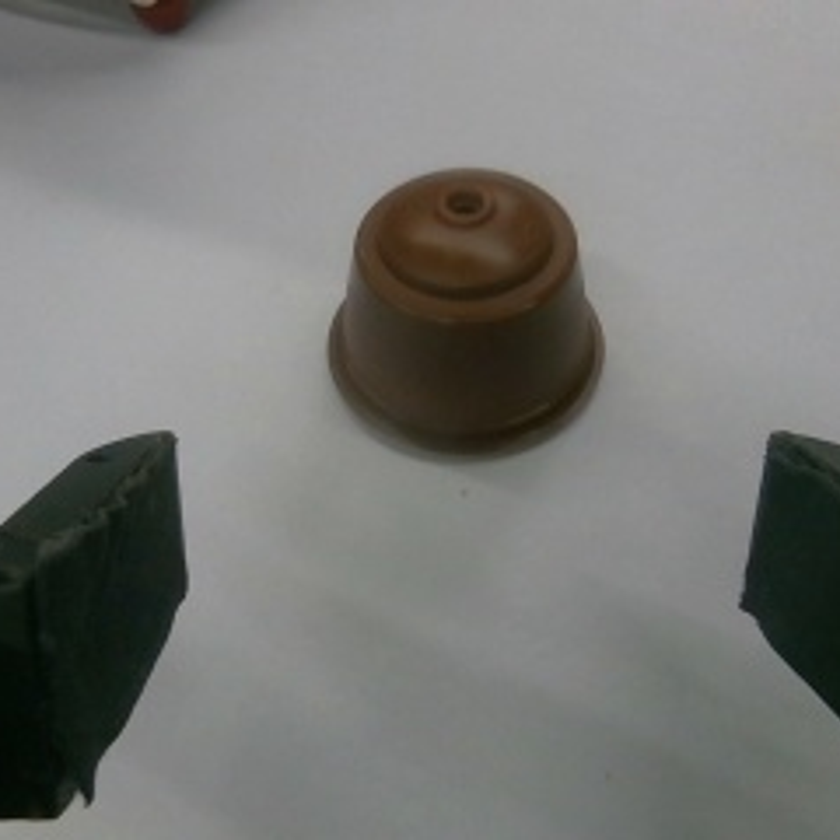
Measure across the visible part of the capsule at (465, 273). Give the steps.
Actual size ~ 4.8 cm
Opposite edges: (465, 169), (465, 446)
Apparent size = 446 - 169 = 277 px
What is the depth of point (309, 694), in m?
0.118
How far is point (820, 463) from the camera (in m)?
0.082
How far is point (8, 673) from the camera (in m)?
0.064
